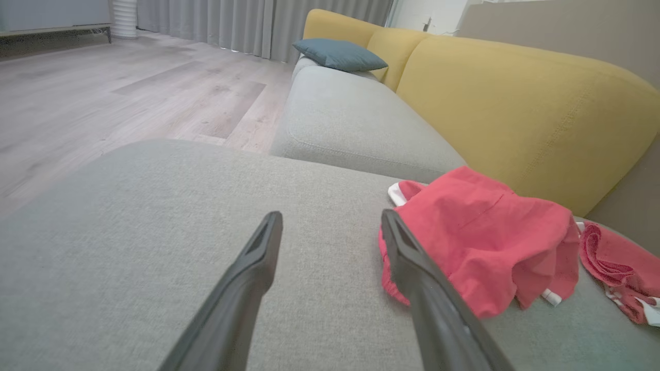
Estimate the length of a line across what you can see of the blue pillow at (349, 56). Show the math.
Real span ≈ 64.7 cm
Edge pixels: (293, 43), (387, 66)
Span in the image = √((387 - 293)² + (66 - 43)²) = 97 px
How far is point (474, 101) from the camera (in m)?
0.82
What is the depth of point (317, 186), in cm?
36.6
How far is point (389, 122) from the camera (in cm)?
76.2
